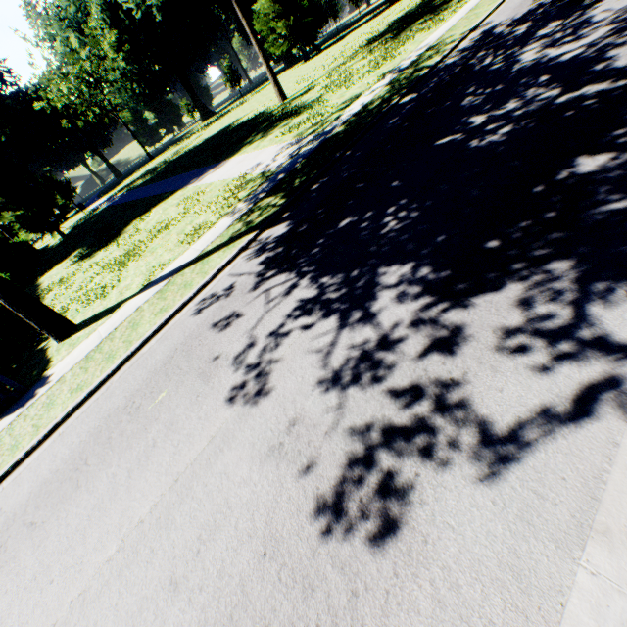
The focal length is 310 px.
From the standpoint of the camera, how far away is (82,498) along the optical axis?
5.16 meters

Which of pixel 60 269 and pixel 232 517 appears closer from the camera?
pixel 232 517

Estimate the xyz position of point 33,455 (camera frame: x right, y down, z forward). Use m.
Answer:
(-6.10, 3.09, 6.84)

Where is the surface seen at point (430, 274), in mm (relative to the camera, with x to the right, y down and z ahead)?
(1847, -610, 4945)

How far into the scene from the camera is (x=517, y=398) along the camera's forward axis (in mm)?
3195

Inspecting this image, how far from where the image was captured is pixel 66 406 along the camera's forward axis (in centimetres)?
743

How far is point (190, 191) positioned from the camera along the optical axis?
1955 cm

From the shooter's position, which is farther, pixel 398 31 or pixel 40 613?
pixel 398 31

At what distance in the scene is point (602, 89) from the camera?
6227 mm

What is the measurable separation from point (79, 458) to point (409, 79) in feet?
54.9

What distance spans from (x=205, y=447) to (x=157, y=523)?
1048mm

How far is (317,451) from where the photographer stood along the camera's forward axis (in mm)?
3801

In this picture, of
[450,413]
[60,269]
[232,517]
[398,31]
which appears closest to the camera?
[450,413]

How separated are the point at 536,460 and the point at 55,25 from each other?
283 ft

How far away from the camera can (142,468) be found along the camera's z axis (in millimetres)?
4973

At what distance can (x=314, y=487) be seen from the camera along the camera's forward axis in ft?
11.6

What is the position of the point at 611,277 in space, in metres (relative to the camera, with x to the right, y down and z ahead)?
(3.42, -0.41, 3.59)

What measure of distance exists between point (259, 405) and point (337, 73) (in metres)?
28.5

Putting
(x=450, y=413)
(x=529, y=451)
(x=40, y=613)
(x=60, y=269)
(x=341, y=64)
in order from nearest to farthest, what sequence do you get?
(x=529, y=451), (x=450, y=413), (x=40, y=613), (x=60, y=269), (x=341, y=64)

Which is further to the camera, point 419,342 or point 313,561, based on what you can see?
point 419,342

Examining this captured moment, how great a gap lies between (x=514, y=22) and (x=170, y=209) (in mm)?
18202

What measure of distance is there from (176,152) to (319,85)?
101 feet

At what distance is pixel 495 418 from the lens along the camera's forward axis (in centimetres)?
316
